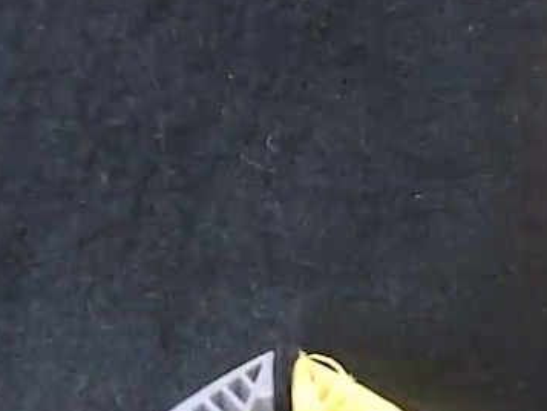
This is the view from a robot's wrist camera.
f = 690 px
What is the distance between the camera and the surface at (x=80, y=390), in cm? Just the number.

14.0

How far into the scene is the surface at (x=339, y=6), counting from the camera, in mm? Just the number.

153

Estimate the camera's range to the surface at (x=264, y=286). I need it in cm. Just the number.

14.2

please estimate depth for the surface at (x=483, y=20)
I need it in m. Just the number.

0.151

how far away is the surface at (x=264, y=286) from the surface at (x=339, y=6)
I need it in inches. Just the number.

2.5

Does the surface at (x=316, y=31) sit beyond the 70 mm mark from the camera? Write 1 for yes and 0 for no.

1

